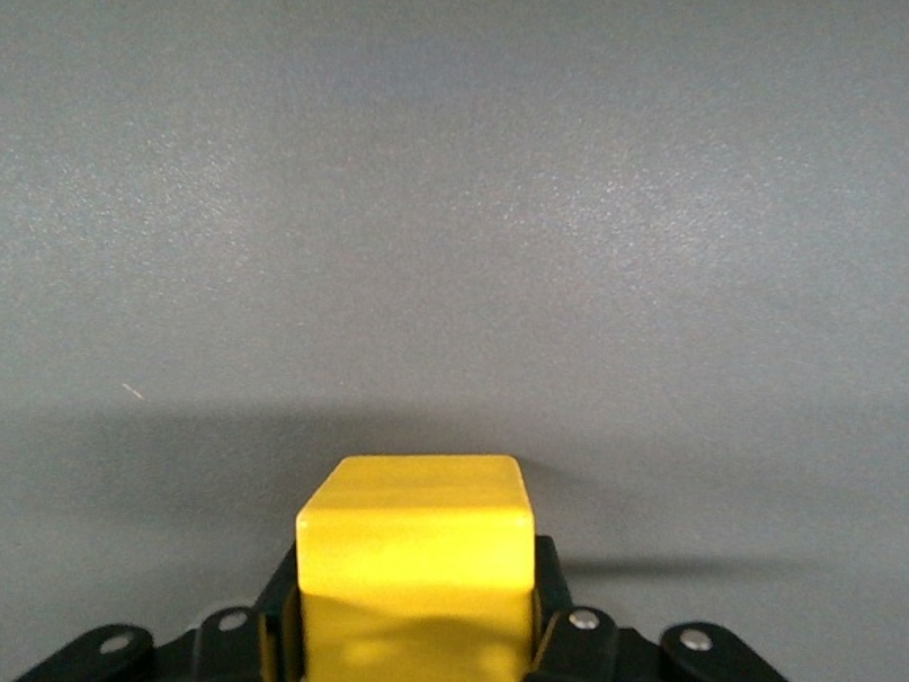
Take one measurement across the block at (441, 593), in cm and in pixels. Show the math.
True span ≈ 4.7 cm
Edges: (301, 593), (535, 593)
Span in the image = 535 - 301 = 234 px
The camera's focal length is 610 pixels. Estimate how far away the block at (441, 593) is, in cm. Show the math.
Depth = focal length · true span / span in the image = 610 · 4.7 / 234 = 12.3 cm
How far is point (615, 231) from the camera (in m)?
0.166
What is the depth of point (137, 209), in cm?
16.8
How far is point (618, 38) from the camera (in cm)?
16.2
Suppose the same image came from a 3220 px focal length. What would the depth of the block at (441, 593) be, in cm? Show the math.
Depth = focal length · true span / span in the image = 3220 · 4.7 / 234 = 64.7 cm
